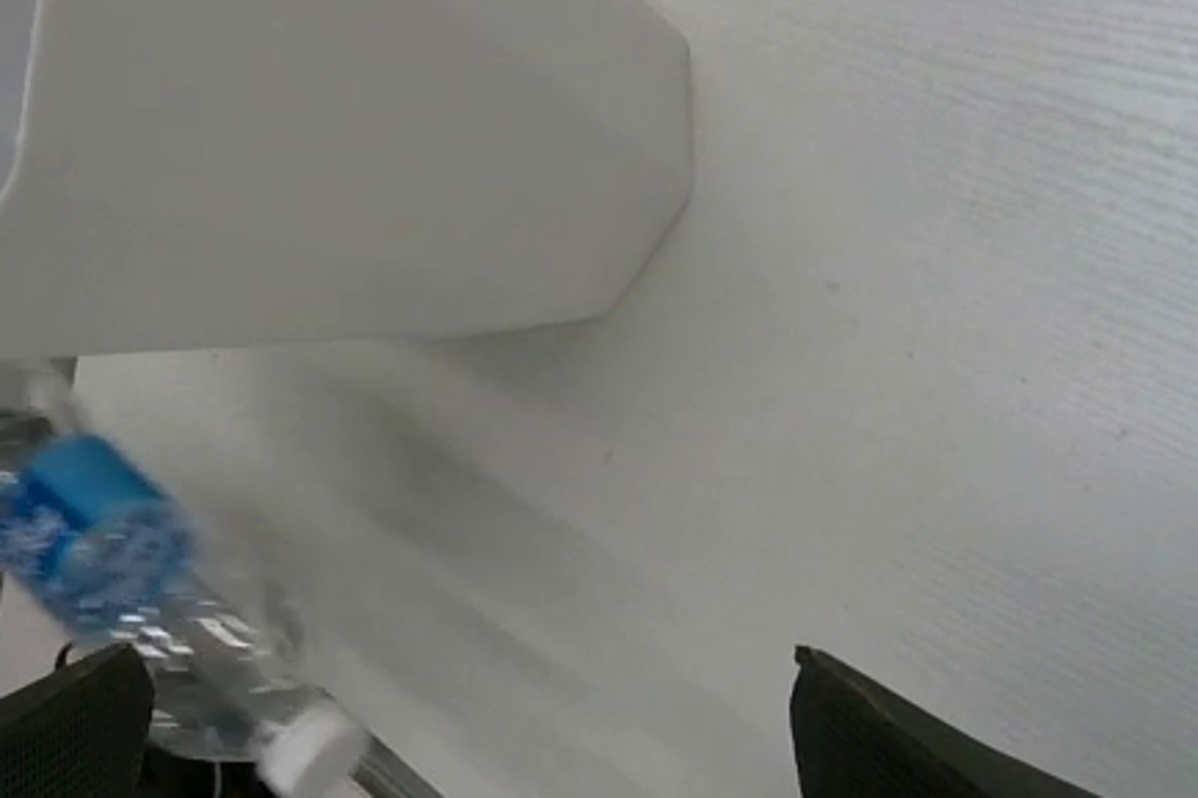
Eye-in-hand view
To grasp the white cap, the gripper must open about 3.0 centimetres.
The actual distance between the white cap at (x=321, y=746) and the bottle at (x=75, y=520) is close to 10.8 centimetres.
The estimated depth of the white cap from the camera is 31.9 centimetres.
